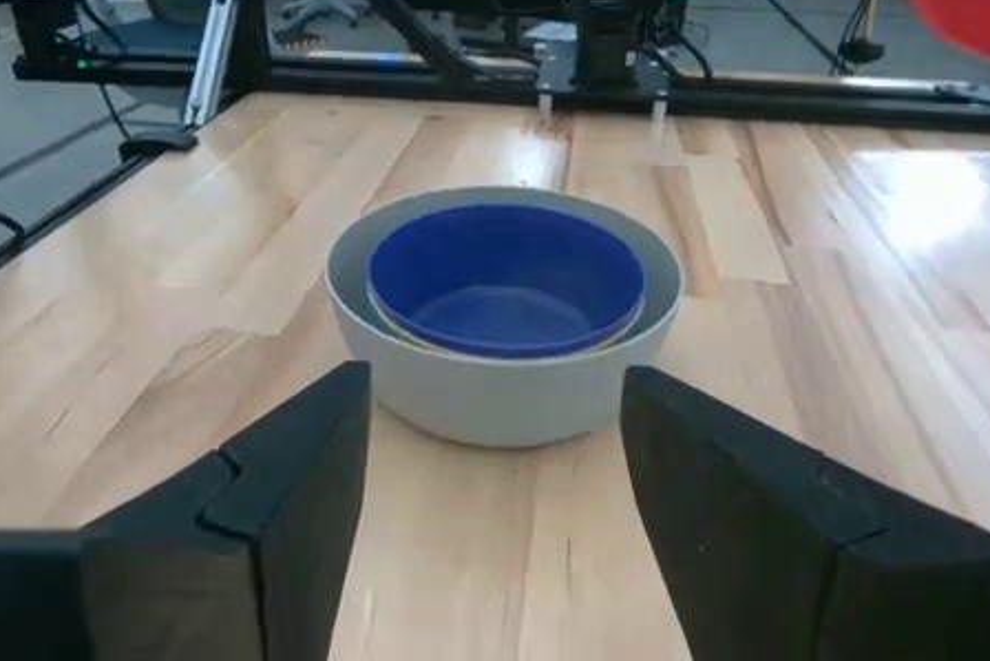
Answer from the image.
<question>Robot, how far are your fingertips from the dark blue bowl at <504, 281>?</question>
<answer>approximately 10.8 inches</answer>
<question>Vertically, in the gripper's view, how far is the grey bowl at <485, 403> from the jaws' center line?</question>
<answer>down 3.6 inches</answer>
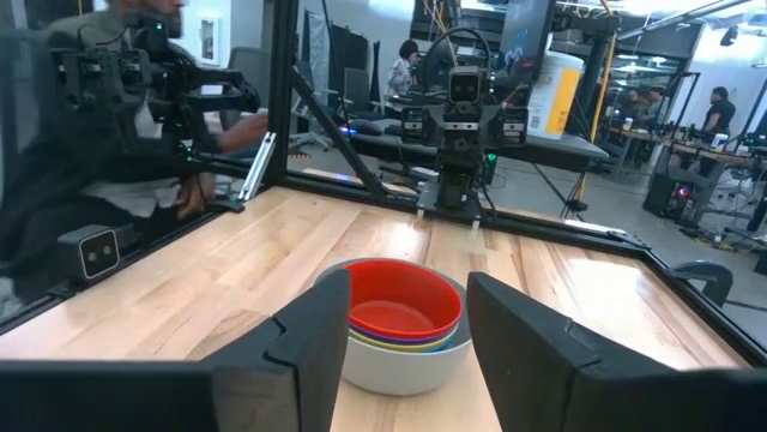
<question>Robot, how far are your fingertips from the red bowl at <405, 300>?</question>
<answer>approximately 12.0 inches</answer>
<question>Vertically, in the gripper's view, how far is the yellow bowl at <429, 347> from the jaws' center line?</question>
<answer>down 5.9 inches</answer>
